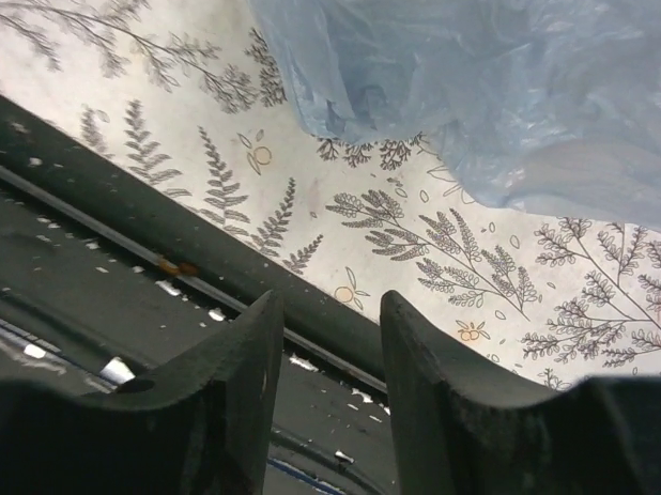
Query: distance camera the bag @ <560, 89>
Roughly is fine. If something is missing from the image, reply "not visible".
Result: That's 190 millimeters.
